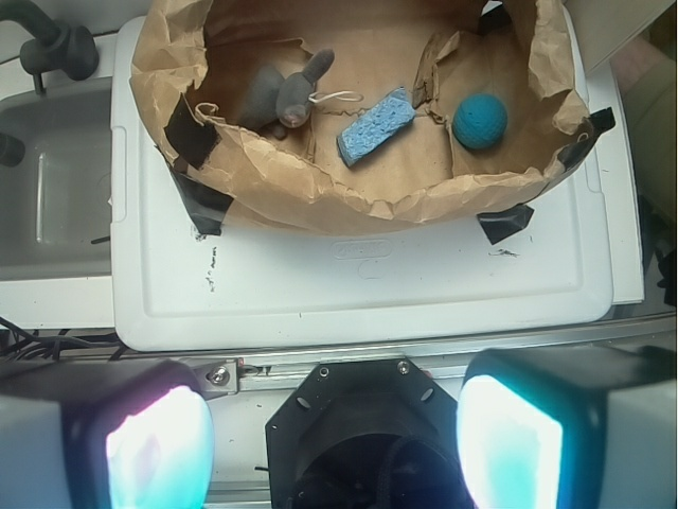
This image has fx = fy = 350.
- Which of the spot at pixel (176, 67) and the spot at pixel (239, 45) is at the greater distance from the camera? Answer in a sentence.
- Between the spot at pixel (176, 67) and the spot at pixel (239, 45), the more distant from the lens is the spot at pixel (239, 45).
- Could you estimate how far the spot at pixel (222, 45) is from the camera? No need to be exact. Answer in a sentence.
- The depth at the spot at pixel (222, 45) is 294 mm.
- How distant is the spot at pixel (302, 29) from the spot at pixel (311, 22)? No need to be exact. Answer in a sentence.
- The distance from the spot at pixel (311, 22) to the spot at pixel (302, 29) is 10 mm.
